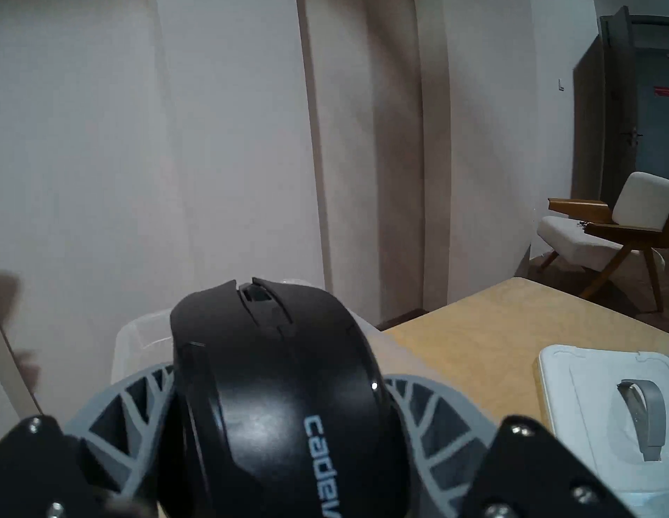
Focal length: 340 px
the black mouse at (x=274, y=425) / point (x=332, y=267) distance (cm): 168
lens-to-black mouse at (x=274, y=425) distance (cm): 7
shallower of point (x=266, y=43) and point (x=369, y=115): point (x=266, y=43)
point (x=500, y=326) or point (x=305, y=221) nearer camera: point (x=500, y=326)
